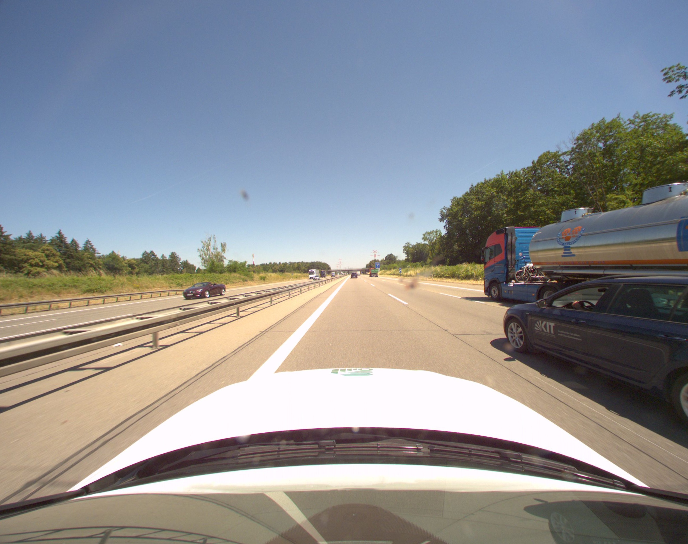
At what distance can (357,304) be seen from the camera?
12382 millimetres

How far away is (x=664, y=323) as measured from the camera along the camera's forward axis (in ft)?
8.71

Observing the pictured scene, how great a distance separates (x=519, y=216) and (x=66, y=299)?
2164 inches

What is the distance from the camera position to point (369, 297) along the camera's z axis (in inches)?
625

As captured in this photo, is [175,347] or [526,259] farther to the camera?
[526,259]

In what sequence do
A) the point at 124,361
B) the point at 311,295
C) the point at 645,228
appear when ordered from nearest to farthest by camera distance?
the point at 124,361 < the point at 645,228 < the point at 311,295

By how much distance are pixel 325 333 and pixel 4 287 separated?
2886 centimetres

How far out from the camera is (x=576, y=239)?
853cm

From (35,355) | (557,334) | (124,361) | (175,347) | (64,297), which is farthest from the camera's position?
(64,297)

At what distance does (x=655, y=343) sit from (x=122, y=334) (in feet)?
23.9

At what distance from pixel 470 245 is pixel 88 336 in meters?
65.8

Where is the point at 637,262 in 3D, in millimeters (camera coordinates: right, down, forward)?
(7783, -217, 6937)

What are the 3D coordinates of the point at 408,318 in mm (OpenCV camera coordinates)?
(1990, 1563, 8587)

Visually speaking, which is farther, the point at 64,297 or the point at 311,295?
the point at 64,297

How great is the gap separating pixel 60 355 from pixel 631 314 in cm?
724

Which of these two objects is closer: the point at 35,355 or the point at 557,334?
the point at 35,355

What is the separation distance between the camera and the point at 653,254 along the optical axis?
21.3 ft

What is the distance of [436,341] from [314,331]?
9.96ft

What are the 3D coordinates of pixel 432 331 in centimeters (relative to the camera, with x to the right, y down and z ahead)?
(210, 153, 649)

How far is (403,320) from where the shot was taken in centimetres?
816

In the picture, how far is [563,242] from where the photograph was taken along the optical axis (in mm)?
9188

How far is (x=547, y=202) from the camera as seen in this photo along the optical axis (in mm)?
31468

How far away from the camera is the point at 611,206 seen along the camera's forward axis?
8.42 meters
